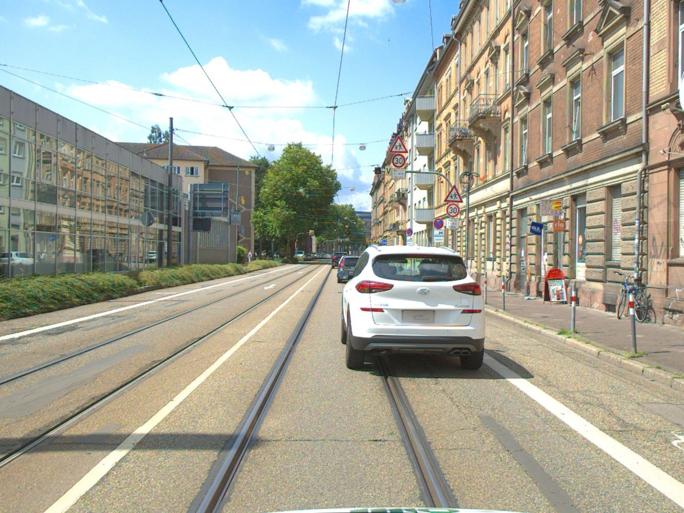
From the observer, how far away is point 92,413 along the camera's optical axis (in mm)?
6658

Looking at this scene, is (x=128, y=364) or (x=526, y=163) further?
(x=526, y=163)

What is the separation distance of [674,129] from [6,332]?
14.5 meters

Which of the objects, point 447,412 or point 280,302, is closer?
point 447,412

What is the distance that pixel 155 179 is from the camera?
4778 cm

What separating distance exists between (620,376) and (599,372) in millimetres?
286

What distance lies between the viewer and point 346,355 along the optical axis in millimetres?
10699

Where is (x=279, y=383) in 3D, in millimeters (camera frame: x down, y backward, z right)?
(1504, -8630, -774)

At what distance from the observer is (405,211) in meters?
76.8

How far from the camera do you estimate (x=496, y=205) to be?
32459 mm

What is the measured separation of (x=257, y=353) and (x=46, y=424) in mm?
4765

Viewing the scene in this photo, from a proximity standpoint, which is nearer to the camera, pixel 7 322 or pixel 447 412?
pixel 447 412

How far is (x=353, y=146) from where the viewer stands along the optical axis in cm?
4957

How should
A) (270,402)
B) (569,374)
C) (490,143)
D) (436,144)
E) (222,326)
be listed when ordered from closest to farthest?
(270,402), (569,374), (222,326), (490,143), (436,144)

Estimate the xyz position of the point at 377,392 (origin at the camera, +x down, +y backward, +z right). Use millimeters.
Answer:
(1466, -7820, 403)

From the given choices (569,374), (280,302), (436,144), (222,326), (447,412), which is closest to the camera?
(447,412)

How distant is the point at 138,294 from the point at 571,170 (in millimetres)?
15852

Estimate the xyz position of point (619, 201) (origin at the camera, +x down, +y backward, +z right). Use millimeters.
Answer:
(-1417, -18528, 7566)

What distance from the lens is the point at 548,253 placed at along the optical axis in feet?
78.6

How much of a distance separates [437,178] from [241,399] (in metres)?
46.1

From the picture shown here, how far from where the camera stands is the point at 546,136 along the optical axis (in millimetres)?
24964

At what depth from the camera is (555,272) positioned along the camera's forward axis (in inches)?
863

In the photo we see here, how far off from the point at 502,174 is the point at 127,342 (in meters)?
22.1
